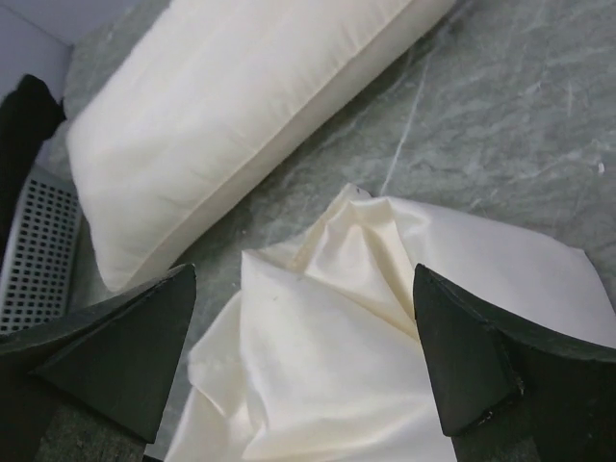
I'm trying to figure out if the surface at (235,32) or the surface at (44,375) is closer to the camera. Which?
The surface at (44,375)
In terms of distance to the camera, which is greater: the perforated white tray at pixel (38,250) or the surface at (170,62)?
The perforated white tray at pixel (38,250)
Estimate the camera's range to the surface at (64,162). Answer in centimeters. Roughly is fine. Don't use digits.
Sixty-nine centimetres
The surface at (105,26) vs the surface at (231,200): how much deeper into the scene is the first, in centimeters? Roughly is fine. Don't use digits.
Thirty-three centimetres
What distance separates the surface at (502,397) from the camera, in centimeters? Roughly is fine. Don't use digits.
Eight centimetres
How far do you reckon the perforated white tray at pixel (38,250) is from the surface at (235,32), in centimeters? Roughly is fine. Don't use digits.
Forty-one centimetres
